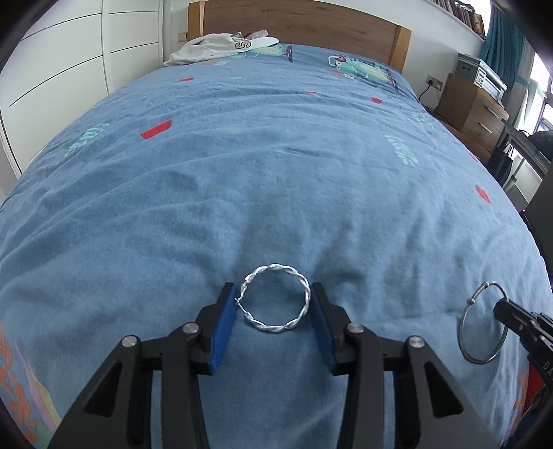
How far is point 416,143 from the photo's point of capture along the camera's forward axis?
0.987ft

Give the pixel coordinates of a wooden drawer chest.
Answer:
(474, 110)

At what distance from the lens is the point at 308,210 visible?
0.503ft

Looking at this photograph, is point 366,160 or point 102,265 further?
point 366,160

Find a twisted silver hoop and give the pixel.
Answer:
(302, 311)

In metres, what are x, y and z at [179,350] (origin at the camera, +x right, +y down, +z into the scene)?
(-0.033, 0.042, 0.061)

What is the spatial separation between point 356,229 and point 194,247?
0.11m

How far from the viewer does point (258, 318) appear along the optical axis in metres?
0.11

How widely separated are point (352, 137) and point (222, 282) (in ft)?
0.81

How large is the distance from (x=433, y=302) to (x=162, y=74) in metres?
0.98

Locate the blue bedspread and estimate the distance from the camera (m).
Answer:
[276,172], 0.177 m

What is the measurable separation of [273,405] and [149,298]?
0.09m

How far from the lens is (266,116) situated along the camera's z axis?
0.26 metres

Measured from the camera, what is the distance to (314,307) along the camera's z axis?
101 millimetres

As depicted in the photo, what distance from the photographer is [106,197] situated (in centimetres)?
14.2

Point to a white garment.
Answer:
(221, 48)

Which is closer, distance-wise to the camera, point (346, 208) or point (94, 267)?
point (94, 267)

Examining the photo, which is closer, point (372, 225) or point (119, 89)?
point (372, 225)

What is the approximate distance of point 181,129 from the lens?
0.22 metres

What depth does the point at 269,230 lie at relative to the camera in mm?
140

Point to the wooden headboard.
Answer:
(311, 24)

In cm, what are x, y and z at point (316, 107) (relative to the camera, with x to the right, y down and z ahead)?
(7.3, -21.2, 31.1)
